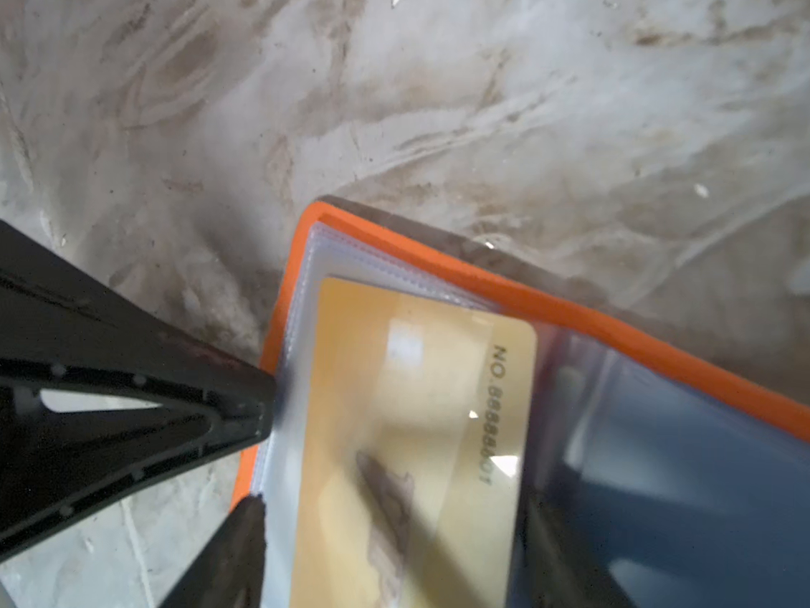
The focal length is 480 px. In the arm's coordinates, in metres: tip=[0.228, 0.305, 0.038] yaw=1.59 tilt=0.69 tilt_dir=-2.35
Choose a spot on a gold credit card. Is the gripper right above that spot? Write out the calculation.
Gold credit card: pixel (408, 415)
Going straight down, the gripper lands at: (405, 507)
Gap right in the image ≈ 0.001 m
Gap up in the image ≈ 0.018 m
Image right, in the arm's axes = (cos(yaw), sin(yaw)) = (cos(1.59), sin(1.59)) = (-0.019, 1.000)
Image up, in the arm's axes = (-sin(yaw), cos(yaw)) = (-1.000, -0.019)
Move = gap right * image right + gap up * image up = 0.001 * (-0.019, 1.000) + 0.018 * (-1.000, -0.019) = (-0.018, 0.001) m
New position = tip + move = (0.228, 0.305) + (-0.018, 0.001) = (0.210, 0.306) m
Distance to move = sqrt((-0.018)^2 + 0.001^2) = 0.018 m
Lined up (within 0.02 m)? 0.018 < 0.02, so yes
